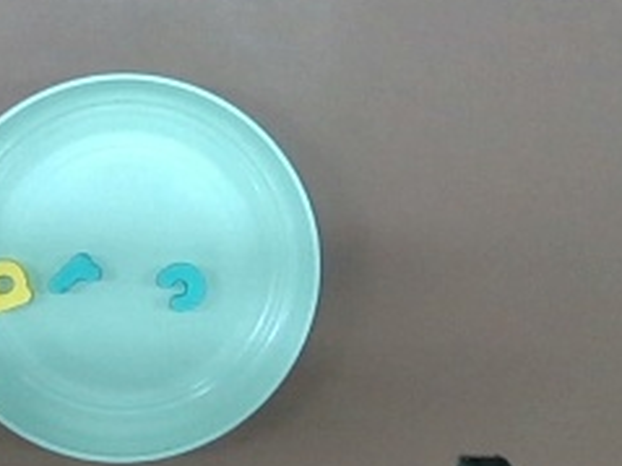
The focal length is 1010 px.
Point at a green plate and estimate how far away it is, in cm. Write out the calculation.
Position in the image: (144, 175)
Opposite edges: (123, 76), (123, 462)
Apparent span = 462 − 76 = 386 px
True span ≈ 19.6 cm
Depth = focal length × true span ÷ apparent span = 1010 × 19.6 ÷ 386 = 51.3 cm
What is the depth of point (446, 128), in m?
0.55
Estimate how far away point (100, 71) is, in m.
0.53
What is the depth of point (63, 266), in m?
0.52
